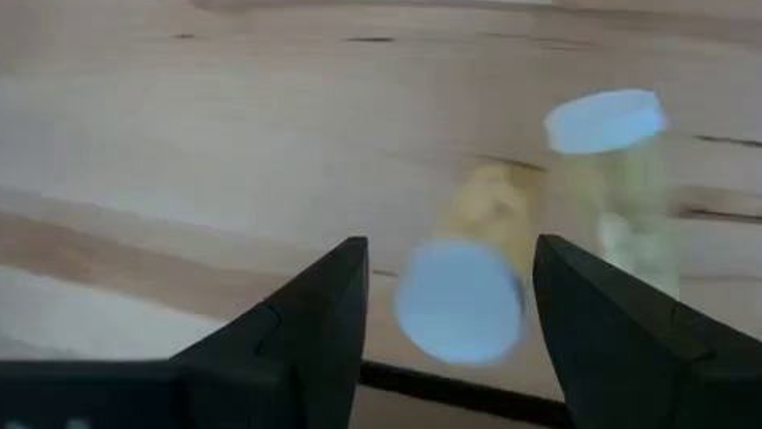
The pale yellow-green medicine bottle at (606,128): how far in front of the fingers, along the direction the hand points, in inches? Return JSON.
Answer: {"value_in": 1.5}
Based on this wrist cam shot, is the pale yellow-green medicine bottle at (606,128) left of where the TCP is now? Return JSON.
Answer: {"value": false}
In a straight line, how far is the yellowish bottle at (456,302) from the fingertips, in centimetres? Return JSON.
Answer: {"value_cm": 0.9}
